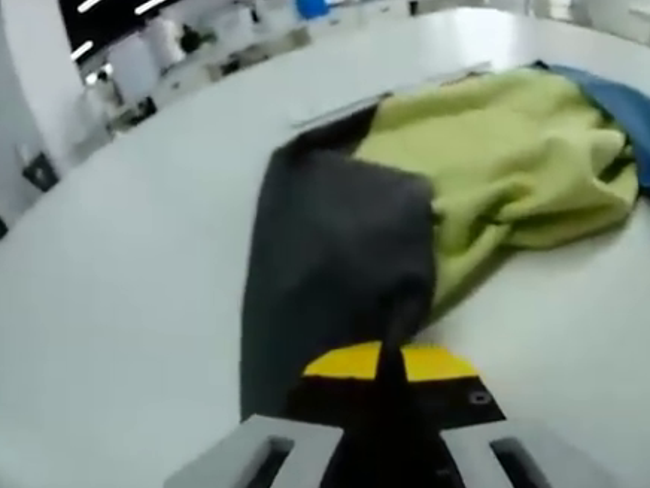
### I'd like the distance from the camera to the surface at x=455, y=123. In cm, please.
The surface at x=455, y=123 sits about 24.4cm away.

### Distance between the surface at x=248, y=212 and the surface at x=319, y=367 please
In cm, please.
Straight line: 17.3cm.

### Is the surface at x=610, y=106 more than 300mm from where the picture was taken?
No

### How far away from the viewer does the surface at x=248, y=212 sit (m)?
I'd estimate 0.250m.

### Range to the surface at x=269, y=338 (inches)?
5.7in.

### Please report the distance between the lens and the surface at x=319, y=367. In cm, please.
Approximately 10.1cm.

